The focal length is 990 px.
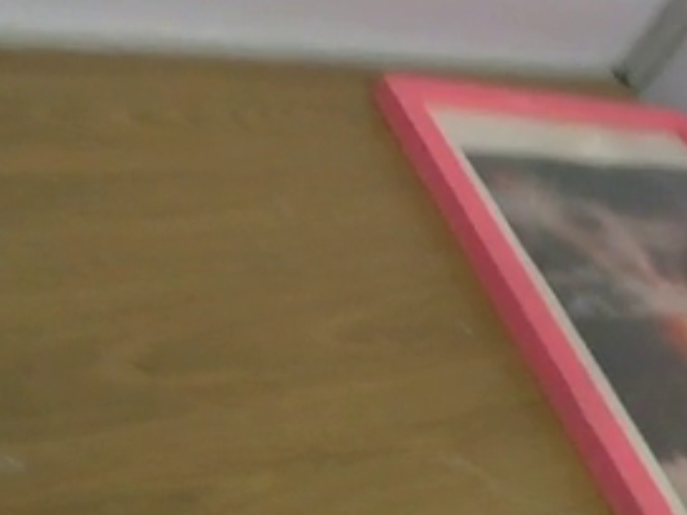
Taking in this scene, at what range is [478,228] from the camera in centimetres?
61.1

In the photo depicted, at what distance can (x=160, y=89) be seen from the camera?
592 mm

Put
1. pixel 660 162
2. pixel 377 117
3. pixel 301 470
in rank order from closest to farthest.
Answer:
pixel 301 470, pixel 377 117, pixel 660 162

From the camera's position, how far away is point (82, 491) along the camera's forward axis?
0.40 metres

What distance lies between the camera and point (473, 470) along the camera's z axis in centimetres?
49.1

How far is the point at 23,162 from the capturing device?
0.50 metres

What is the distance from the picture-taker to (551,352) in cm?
55.7

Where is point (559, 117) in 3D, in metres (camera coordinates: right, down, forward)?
(0.168, -0.109, 0.767)

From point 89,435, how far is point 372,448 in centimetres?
13.5

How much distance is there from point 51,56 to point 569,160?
373 mm

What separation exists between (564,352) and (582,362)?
1.3 cm

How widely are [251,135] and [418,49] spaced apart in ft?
0.74

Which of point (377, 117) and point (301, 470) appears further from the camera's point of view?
point (377, 117)

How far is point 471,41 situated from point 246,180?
31.5cm

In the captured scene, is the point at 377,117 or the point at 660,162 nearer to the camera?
the point at 377,117

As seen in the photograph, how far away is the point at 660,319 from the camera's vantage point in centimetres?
64.3

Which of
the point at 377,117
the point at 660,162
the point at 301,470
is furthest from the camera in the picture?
the point at 660,162

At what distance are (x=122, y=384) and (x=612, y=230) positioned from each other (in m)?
0.39

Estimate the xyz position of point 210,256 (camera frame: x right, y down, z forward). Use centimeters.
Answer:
(-6.8, 0.0, 51.5)

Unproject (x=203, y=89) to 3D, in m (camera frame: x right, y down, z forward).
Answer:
(-0.085, -0.102, 0.609)

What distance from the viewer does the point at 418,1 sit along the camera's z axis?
73.7 centimetres

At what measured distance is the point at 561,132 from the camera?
75.6cm
